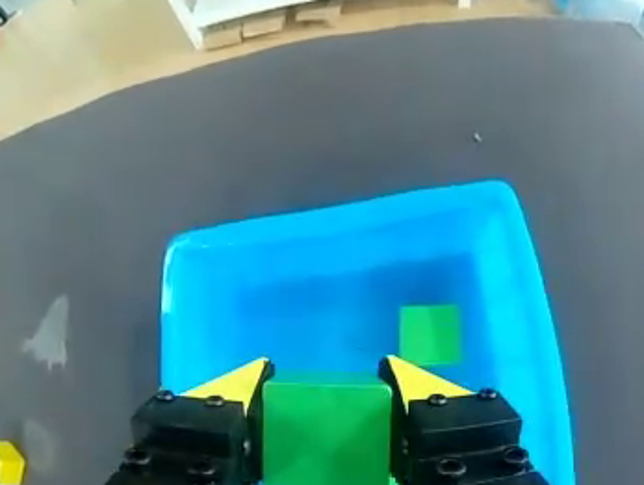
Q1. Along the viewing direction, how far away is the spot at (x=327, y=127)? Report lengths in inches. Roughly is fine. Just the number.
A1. 11

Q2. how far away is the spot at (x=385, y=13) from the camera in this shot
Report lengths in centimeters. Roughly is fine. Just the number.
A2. 131

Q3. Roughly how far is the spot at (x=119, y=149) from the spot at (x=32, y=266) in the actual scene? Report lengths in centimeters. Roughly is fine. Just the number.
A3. 15

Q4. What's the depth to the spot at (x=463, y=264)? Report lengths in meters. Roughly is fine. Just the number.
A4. 0.21

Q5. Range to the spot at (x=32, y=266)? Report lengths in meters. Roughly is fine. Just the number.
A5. 0.30

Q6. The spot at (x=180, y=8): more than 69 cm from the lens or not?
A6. Yes

